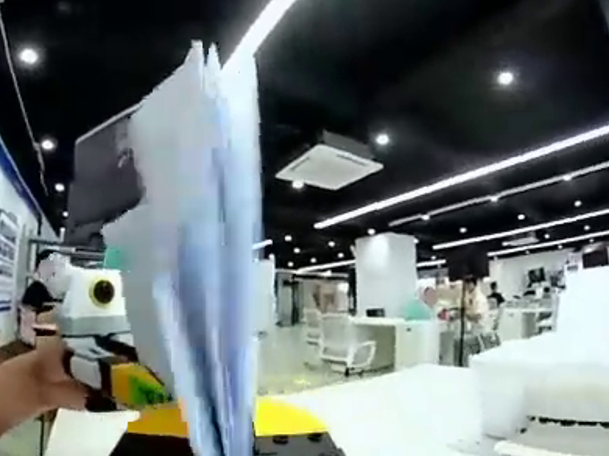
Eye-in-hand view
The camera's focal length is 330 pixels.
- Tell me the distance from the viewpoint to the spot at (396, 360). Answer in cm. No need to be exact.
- 356 cm
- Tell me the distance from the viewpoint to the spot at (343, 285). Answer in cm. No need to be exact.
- 549 cm
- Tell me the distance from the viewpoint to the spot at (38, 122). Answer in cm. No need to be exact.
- 265 cm
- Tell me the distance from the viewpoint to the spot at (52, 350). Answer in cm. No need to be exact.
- 23 cm
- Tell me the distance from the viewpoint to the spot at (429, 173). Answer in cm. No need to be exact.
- 453 cm
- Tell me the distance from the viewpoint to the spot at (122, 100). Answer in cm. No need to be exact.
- 272 cm
